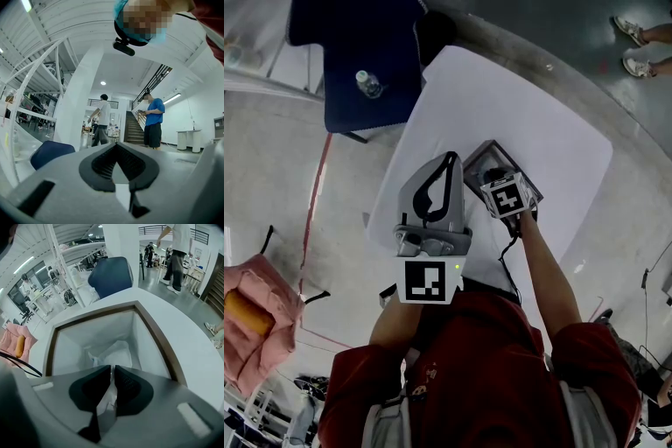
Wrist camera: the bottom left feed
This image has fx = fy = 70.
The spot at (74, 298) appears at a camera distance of 152.1 cm.
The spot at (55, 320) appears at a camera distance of 143.4 cm.
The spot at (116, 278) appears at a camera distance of 39.7 cm.
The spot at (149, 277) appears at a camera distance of 133.8 cm.
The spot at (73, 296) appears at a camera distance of 148.6 cm.
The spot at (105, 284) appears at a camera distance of 47.4 cm.
